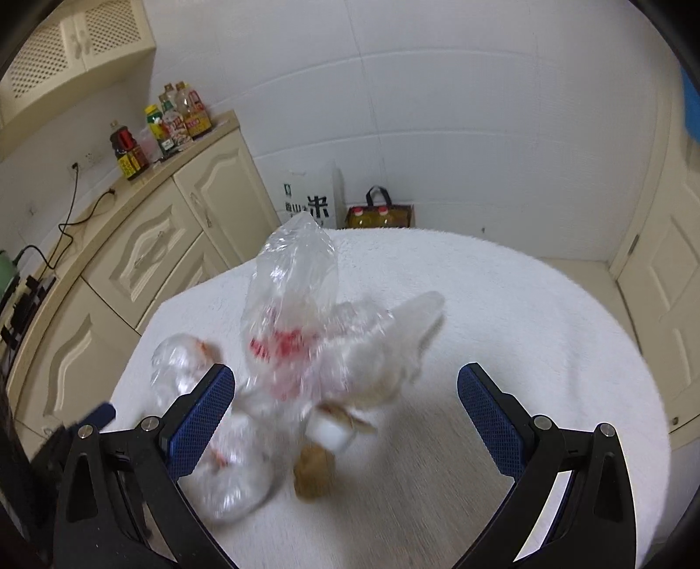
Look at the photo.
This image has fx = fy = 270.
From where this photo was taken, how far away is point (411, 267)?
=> Approximately 8.8 in
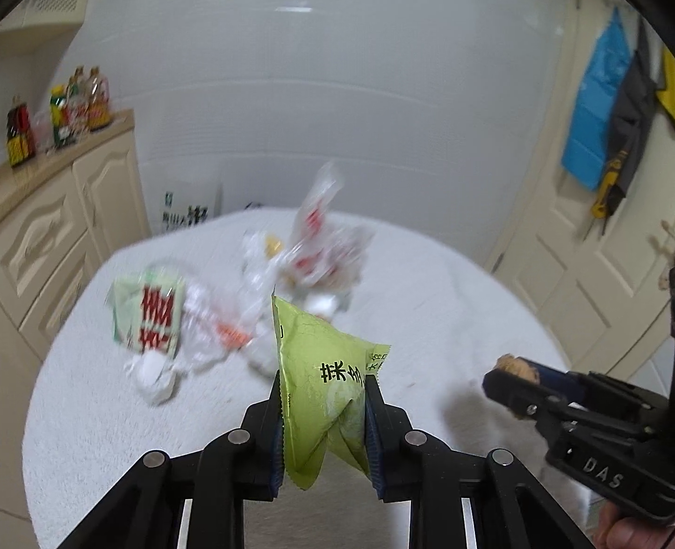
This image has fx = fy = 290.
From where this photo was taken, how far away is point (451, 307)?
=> Approximately 12.5 in
